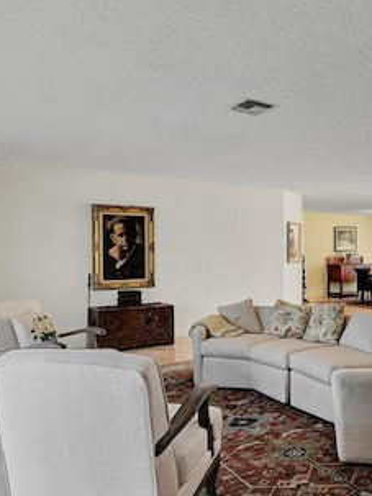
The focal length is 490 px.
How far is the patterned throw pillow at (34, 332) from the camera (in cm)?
378.9
